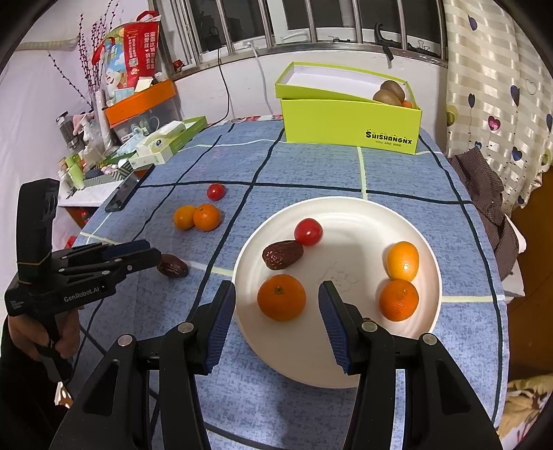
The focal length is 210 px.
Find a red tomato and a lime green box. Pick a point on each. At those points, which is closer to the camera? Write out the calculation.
Red tomato: pixel (308, 233), depth ≈ 21.2 cm
Lime green box: pixel (327, 102), depth ≈ 32.1 cm
Comparison: 21.2 < 32.1
Closer: red tomato
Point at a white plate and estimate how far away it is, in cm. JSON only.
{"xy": [359, 228], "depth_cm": 22.7}
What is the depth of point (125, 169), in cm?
48.7
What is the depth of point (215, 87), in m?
0.616
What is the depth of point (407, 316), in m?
0.137
